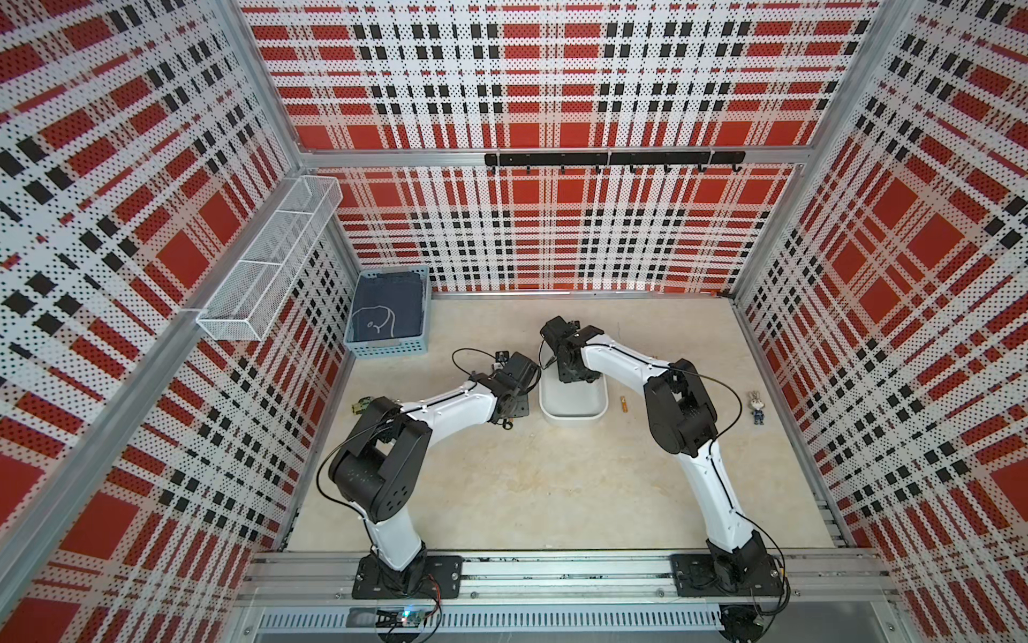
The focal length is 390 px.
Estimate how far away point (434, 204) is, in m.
1.037
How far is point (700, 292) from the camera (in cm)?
127.3
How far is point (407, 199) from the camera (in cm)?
102.2
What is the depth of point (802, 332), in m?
0.993
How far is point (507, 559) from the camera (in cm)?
78.1
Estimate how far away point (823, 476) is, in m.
0.921
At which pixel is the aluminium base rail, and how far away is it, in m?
(505, 598), 0.744 m
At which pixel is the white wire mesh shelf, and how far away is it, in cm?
(244, 307), 69.4 cm
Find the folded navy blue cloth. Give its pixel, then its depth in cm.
(387, 305), 109.8 cm
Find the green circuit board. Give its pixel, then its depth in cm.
(403, 616), 70.5 cm
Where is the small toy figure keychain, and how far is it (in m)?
(755, 404), 0.962 m
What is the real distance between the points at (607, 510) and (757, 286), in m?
0.812
